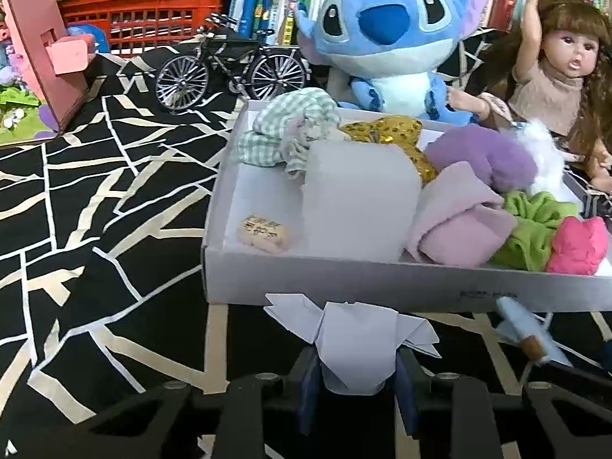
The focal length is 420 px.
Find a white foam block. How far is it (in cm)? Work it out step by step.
Position in the image: (360, 191)
Edge pixels: (302, 196), (416, 205)
Size in the image = √((416 - 302)² + (205 - 196)²) = 114 px
Physical size ≈ 6.3 cm
Depth = focal length · physical size / size in the image = 420 · 6.3 / 114 = 23.2 cm
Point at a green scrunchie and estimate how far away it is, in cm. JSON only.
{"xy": [531, 249], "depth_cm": 24.0}
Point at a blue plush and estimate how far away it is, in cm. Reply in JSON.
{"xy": [388, 24], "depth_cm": 34.6}
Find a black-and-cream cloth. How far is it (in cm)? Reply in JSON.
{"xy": [59, 291], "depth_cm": 18.5}
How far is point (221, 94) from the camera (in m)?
0.44
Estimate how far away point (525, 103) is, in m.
0.47
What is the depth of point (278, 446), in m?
0.15
